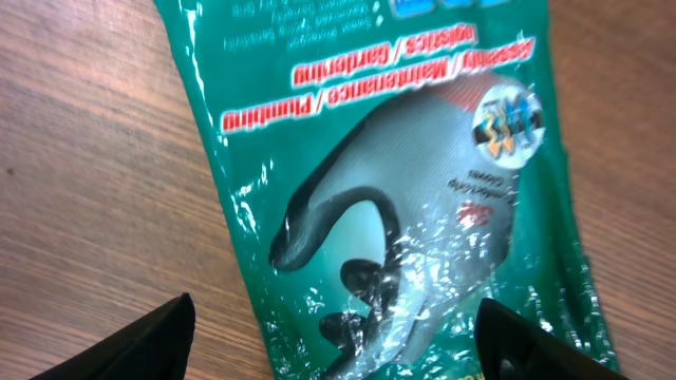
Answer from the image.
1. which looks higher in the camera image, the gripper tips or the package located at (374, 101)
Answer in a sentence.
The package located at (374, 101) is higher in the camera image.
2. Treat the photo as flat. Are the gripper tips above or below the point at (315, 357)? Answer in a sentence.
In the photo, the gripper tips are above the point at (315, 357).
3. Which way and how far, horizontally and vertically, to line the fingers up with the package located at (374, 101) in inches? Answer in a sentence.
Lining the jaws up with the package requires a translation of 0.5 inches to the right and 1.9 inches up.
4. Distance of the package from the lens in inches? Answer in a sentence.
The range from the camera to the package is 4.8 inches.
